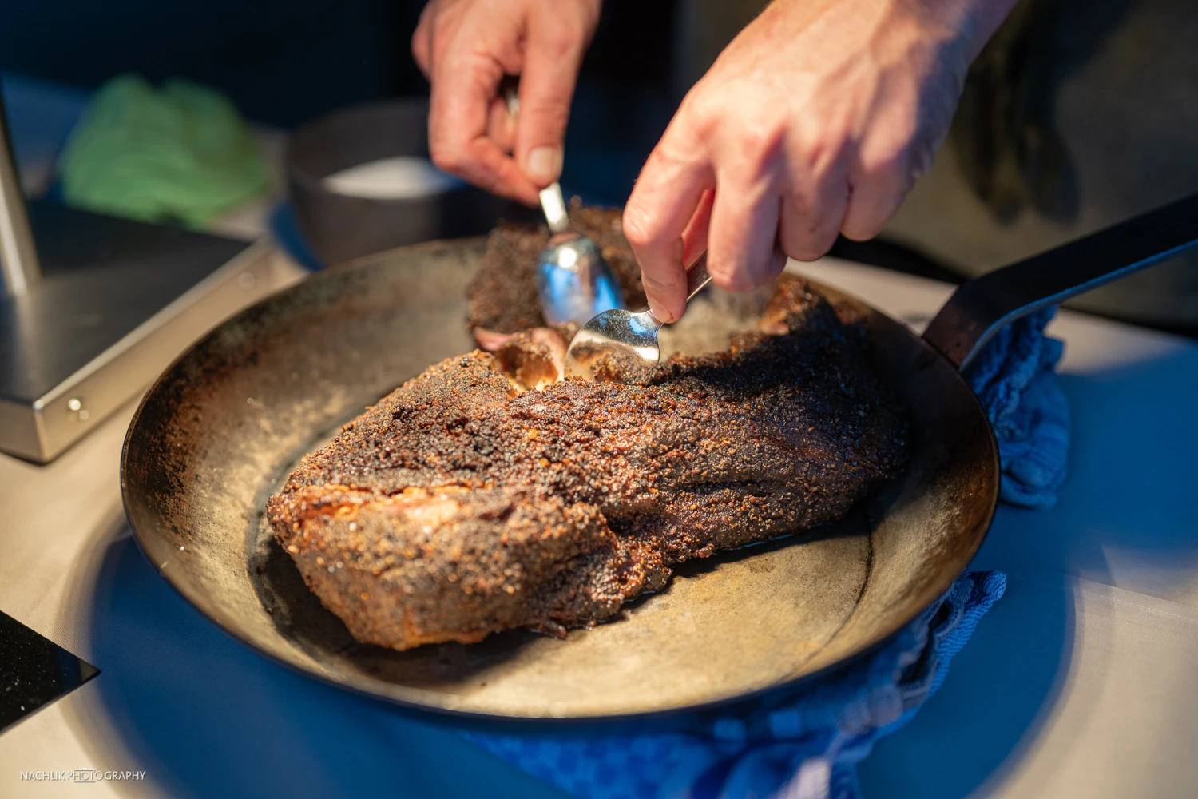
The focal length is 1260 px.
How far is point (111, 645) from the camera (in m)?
0.503
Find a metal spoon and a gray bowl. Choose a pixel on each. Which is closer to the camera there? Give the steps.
Metal spoon: pixel (568, 258), depth ≈ 61.2 cm
Gray bowl: pixel (374, 215), depth ≈ 68.4 cm
Comparison: 61.2 < 68.4
Answer: metal spoon
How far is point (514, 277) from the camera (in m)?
0.625
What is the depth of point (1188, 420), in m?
0.622
